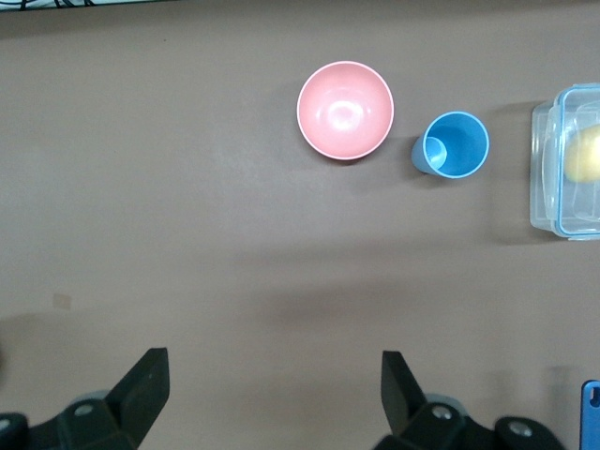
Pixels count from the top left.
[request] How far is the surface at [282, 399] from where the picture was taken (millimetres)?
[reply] I'd estimate 596 mm.
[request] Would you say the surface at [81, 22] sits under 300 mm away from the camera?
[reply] no
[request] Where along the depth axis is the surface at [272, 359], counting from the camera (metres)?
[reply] It's roughly 0.591 m from the lens.
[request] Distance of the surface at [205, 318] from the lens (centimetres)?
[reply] Looks like 58.9 cm.
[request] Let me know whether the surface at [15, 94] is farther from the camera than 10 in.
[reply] yes
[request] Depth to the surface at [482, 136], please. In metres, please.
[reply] Depth: 0.461 m.
